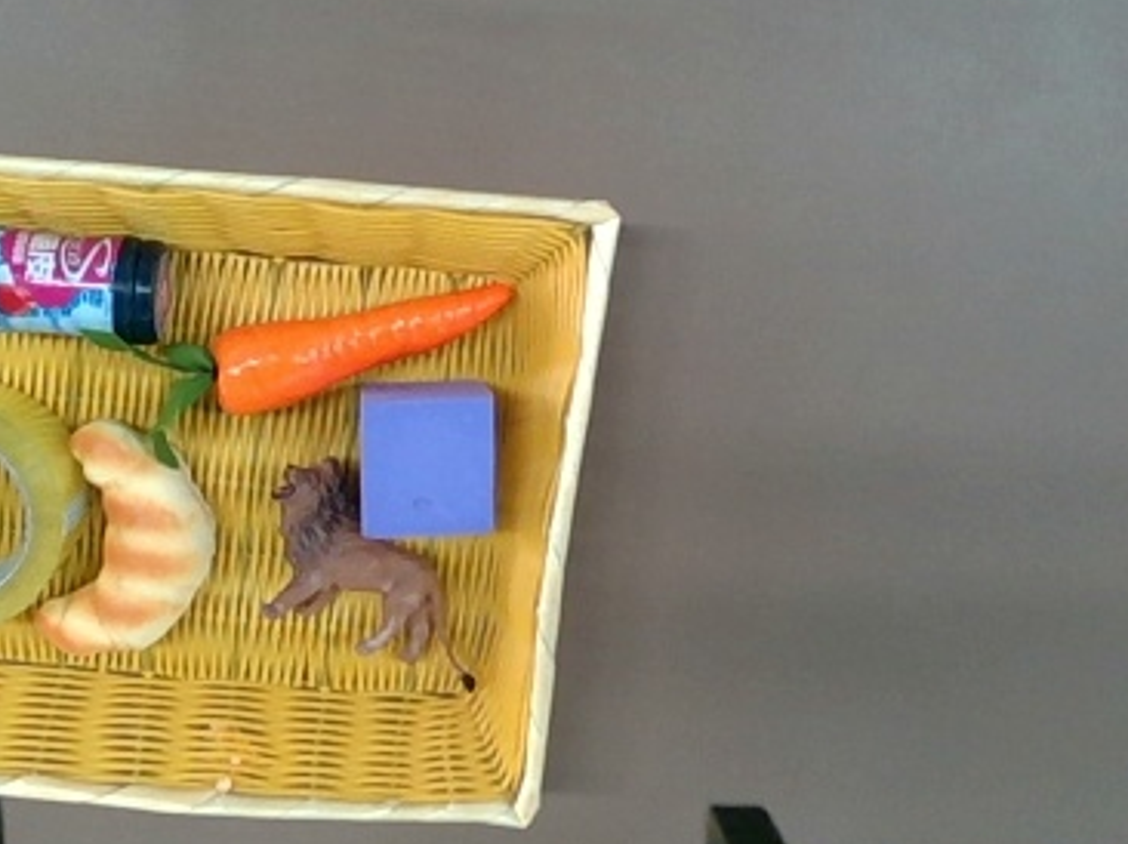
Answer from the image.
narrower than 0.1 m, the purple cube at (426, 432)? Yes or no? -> Yes.
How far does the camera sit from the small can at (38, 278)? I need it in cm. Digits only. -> 51.9
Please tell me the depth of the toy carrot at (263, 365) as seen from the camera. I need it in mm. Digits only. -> 543
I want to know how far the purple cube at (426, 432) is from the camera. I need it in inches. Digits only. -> 20.7
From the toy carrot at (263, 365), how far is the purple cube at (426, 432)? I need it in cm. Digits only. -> 8.2
